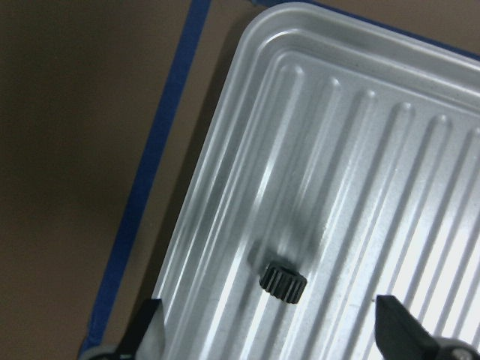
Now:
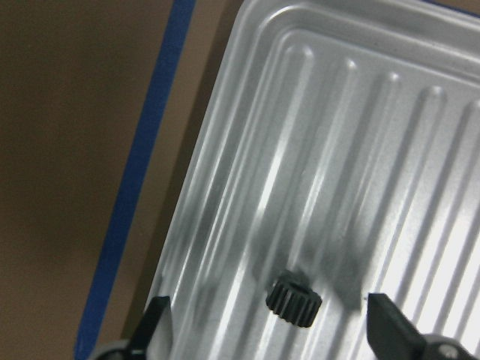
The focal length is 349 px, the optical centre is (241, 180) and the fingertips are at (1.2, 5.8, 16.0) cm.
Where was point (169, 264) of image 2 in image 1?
[176, 250]
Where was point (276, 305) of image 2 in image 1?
[268, 285]
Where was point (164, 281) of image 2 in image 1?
[171, 265]
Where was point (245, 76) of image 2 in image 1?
[245, 90]
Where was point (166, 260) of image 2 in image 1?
[173, 247]
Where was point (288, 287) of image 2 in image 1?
[279, 270]
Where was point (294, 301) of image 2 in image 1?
[283, 281]
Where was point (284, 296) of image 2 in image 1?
[275, 277]
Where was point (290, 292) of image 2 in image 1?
[280, 273]
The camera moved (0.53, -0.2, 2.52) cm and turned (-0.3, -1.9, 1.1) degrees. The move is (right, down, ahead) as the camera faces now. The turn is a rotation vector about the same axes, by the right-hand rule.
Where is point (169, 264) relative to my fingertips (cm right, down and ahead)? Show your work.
In image 1: (176, 250)
Lens distortion: small
With the camera's turn undone = (176, 250) rotated by (0.3, 1.9, -1.1) degrees = (189, 249)
Parallax in x = 189 - 169 = 20 px
Pixels from centre = 189 - 241 = -52 px
Depth = (focal length * move right - pixels from centre * move ahead) / parallax = (349 * 0.53 - (-52) * 2.52) / 20 = (184.97 - (-131.04)) / 20 = 316.01 / 20 = 15.8 cm
Right of the camera = (x - centre x) * depth / focal length = (169 - 241) * 15.8 / 349 = -3.3 cm
Down from the camera = (y - centre y) * depth / focal length = (264 - 180) * 15.8 / 349 = 3.8 cm
Offset = (right, down, depth) - fingertips = (-3.3, 3.8, 15.8) - (1.2, 5.8, 16.0) = (-4.5, -2.0, -0.2) cm
Between the fingers? no
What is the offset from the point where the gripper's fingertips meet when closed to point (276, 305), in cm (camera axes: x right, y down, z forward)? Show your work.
In image 1: (268, 285)
Lens distortion: small
With the camera's turn undone = (268, 285) rotated by (0.3, 1.9, -1.1) degrees = (282, 283)
Parallax in y = 283 - 305 = -22 px
Pixels from centre = 283 - 180 = 103 px
Depth = (focal length * move down - pixels from centre * move ahead) / parallax = (349 * (-0.2) - 103 * 2.52) / (-22) = (-69.8 - 259.56) / (-22) = -329.36 / (-22) = 15.0 cm
Right of the camera = (x - centre x) * depth / focal length = (276 - 241) * 15.0 / 349 = 1.5 cm
Down from the camera = (y - centre y) * depth / focal length = (305 - 180) * 15.0 / 349 = 5.4 cm
Offset = (right, down, depth) - fingertips = (1.5, 5.4, 15.0) - (1.2, 5.8, 16.0) = (0.3, -0.4, -1.0) cm
Between the fingers? yes
